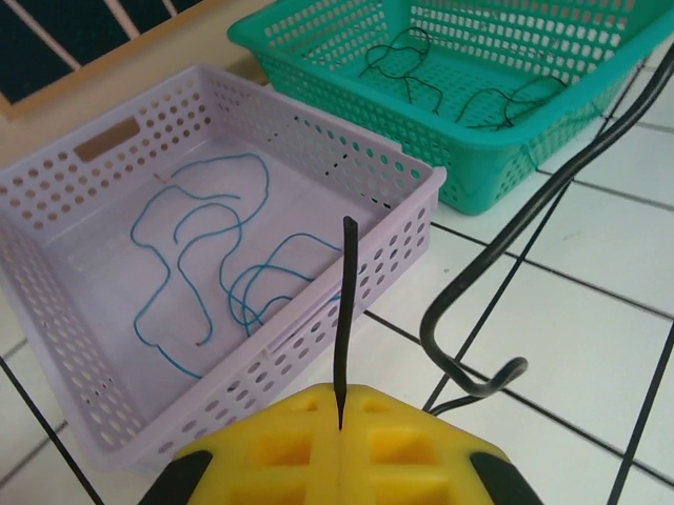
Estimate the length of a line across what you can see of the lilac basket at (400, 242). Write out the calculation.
True size ≈ 25.8 cm
Edges: (32, 345), (397, 146)
Apparent size = √((397 − 32)² + (345 − 146)²) = 416 px
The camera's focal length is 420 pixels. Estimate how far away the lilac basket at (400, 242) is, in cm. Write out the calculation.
Depth = focal length × true size ÷ apparent size = 420 × 25.8 ÷ 416 = 26.0 cm
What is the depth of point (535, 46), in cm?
42.4
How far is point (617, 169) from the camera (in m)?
0.350
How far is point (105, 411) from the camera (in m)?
0.232
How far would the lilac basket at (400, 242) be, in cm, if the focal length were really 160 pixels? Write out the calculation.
Depth = focal length × true size ÷ apparent size = 160 × 25.8 ÷ 416 = 9.9 cm
